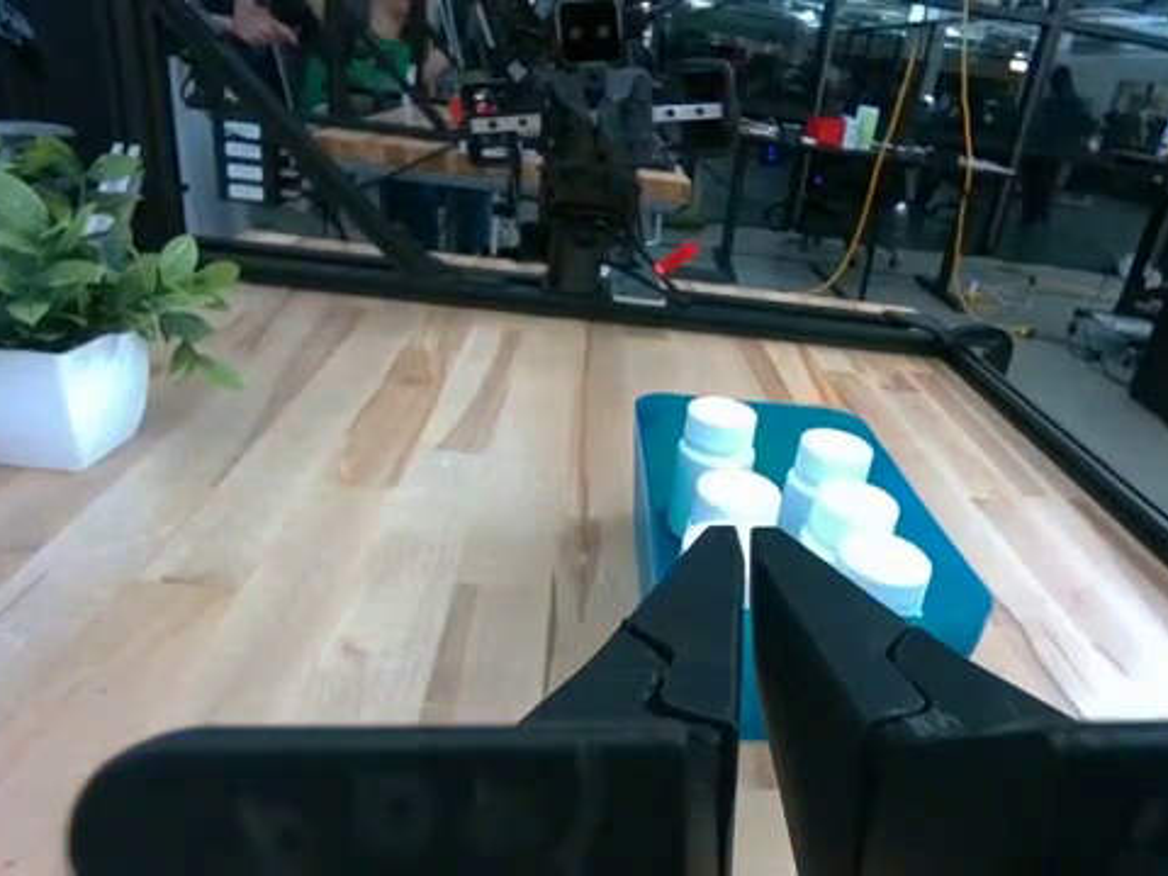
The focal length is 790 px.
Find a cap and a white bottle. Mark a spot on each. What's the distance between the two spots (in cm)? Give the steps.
Cap: pixel (721, 417), depth ~ 38.2 cm
White bottle: pixel (833, 458), depth ~ 37.4 cm
Offset in the image plane ~ 5.6 cm
Depth offset = 38.2 - 37.4 = 0.8 cm
Straight-line distance = sqrt(offset in the image plane**2 + depth offset**2) = sqrt(5.6**2 + 0.8**2) = 5.7 cm
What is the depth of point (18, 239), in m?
0.326
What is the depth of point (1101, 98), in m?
4.610
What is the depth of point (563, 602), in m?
0.362
